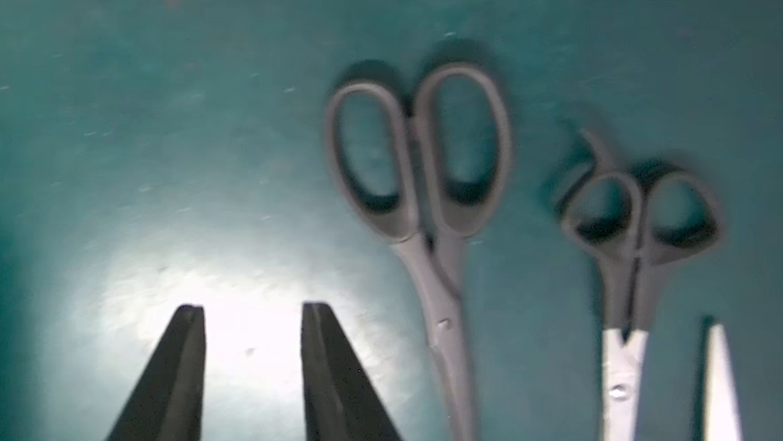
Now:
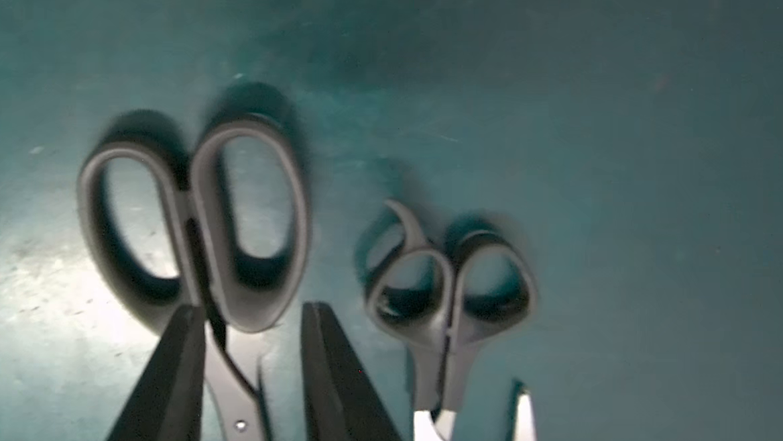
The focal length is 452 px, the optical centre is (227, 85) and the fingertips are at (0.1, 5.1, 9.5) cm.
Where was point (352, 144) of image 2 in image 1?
[544, 89]
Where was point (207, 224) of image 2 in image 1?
[426, 147]
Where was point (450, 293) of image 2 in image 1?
[639, 218]
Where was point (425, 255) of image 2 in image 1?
[615, 179]
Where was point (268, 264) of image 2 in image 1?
[471, 186]
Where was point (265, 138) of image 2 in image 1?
[476, 78]
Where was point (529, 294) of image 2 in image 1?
[715, 224]
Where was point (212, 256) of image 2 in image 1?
[429, 174]
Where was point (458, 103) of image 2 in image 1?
[641, 54]
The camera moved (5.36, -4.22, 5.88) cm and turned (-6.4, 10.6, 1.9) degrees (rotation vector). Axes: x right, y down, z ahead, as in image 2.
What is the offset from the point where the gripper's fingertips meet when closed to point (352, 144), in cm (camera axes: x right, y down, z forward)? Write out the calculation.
Match in image 1: (544, 89)
Lens distortion: small
With the camera's turn undone = (544, 89) rotated by (6.4, -10.6, -1.9) degrees = (433, 32)
Disparity in y = 32 - 144 = -112 px
Pixels from centre = 32 - 85 = -53 px
Depth = (focal length · move down - pixels from centre · move ahead) / disparity = (452 · (-4.22) - (-53) · 5.88) / (-112) = (-1907.44 - (-311.64)) / (-112) = -1595.8 / (-112) = 14.2 cm
Right of the camera = (x - centre x) · depth / focal length = (352 - 227) · 14.2 / 452 = 3.9 cm
Down from the camera = (y - centre y) · depth / focal length = (144 - 85) · 14.2 / 452 = 1.9 cm
From the fingertips = (right, down, depth) - fingertips = (3.9, 1.9, 14.2) - (0.1, 5.1, 9.5) = (3.8, -3.2, 4.7) cm
Between the fingers? no
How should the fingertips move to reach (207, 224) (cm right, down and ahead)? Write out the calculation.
Match in image 1: (426, 147)
Lens distortion: small
With the camera's turn undone = (426, 147) rotated by (6.4, -10.6, -1.9) degrees = (332, 89)
Disparity in y = 89 - 224 = -135 px
Pixels from centre = 89 - 85 = 4 px
Depth = (focal length · move down - pixels from centre · move ahead) / disparity = (452 · (-4.22) - 4 · 5.88) / (-135) = (-1907.44 - 23.52) / (-135) = -1930.96 / (-135) = 14.3 cm
Right of the camera ≈ -0.6 cm
Down from the camera ≈ 4.1 cm
From the fingertips = (right, down, depth) - fingertips = (-0.6, 4.1, 14.3) - (0.1, 5.1, 9.5) = (-0.7, -1.0, 4.8) cm
Between the fingers? no
